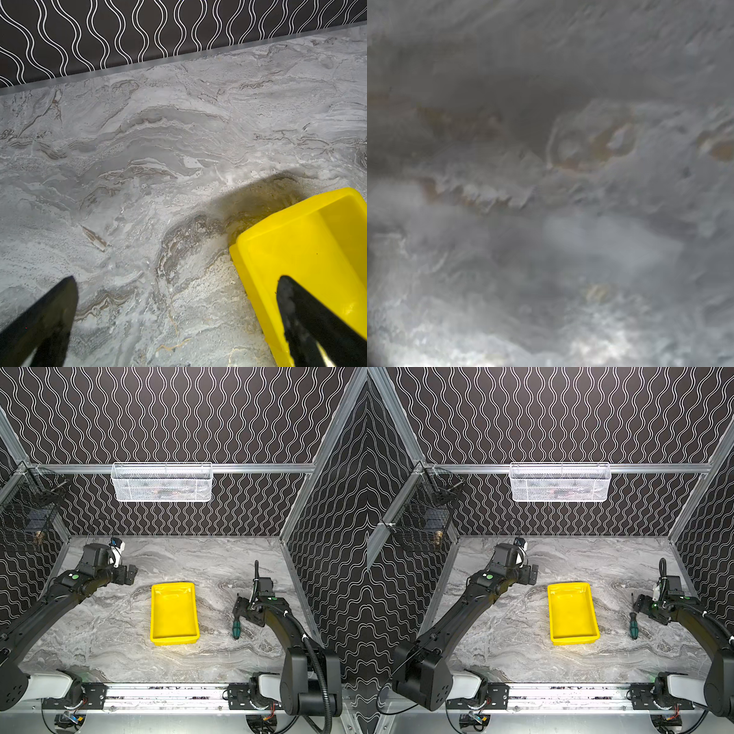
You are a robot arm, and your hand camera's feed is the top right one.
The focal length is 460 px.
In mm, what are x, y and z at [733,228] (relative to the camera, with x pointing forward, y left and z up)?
(145, -41, -10)

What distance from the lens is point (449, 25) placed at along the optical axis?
0.415 ft

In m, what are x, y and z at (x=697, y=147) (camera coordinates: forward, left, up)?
(0.141, -0.033, 0.009)

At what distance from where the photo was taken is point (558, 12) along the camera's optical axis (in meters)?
0.13

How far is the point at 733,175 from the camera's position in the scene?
0.470ft

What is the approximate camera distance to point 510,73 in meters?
0.13

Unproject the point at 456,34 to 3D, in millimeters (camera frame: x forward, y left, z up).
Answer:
(127, 24, 38)

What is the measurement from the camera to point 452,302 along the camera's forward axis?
13.8 cm

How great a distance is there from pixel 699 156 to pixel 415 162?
2.80 inches

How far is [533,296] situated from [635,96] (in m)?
0.06

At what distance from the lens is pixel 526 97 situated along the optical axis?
0.13m

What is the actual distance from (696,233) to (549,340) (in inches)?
1.81

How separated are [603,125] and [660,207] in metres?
0.03

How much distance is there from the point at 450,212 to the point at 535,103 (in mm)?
36

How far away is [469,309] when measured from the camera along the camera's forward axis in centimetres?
14.0

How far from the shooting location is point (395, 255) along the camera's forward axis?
0.439 ft

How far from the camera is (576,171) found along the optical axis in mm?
138

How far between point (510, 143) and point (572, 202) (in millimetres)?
22
